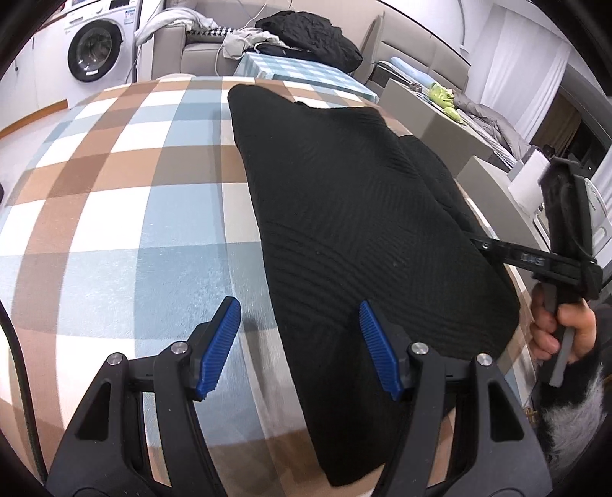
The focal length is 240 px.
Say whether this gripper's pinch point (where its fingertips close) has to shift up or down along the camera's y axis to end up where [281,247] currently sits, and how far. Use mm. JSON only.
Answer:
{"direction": "up", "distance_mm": 32}

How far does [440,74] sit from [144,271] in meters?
3.886

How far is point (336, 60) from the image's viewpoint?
54.85 inches

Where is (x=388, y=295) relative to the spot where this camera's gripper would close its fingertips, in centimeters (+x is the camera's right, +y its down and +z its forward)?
(6.4, 0.2, 2.5)

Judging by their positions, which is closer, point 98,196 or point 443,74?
point 98,196

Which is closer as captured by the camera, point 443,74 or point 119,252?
point 119,252

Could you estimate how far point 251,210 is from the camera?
21.0cm

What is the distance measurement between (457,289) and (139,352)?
0.843 feet

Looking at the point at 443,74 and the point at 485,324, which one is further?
the point at 443,74

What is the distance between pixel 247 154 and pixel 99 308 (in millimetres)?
178

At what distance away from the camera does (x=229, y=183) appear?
0.223 meters

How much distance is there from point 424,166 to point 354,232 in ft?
0.855

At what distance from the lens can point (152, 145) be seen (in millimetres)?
229

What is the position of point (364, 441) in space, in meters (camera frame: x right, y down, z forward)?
(0.039, 0.115, 0.098)

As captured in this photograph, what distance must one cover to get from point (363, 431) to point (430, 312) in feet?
0.339

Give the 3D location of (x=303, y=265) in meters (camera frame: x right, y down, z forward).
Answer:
(0.003, 0.013, 0.147)

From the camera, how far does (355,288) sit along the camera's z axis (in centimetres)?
14.8

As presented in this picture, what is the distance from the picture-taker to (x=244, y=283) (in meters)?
0.167

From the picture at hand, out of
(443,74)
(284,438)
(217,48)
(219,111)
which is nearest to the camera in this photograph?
(284,438)

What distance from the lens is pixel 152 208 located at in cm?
18.1

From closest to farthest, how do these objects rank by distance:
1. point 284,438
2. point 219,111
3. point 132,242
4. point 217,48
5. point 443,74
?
point 284,438 < point 132,242 < point 219,111 < point 217,48 < point 443,74

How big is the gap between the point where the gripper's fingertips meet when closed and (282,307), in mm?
10

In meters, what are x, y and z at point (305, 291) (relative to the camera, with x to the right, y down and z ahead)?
(0.005, 0.028, 0.139)

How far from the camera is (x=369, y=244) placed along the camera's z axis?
0.174 m

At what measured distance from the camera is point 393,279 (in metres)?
0.165

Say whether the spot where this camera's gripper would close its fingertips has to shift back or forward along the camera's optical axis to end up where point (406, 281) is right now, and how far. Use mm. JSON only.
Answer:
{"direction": "forward", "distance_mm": 37}

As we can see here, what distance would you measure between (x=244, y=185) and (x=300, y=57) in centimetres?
167.8
